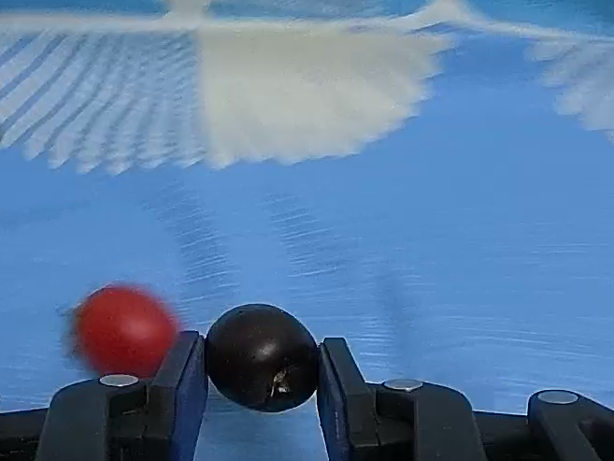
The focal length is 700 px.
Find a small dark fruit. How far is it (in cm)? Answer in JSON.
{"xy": [262, 358], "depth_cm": 13.2}
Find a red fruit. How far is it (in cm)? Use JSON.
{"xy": [127, 329], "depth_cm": 20.7}
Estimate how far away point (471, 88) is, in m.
0.343
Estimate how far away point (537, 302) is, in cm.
24.1
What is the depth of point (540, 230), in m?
0.270
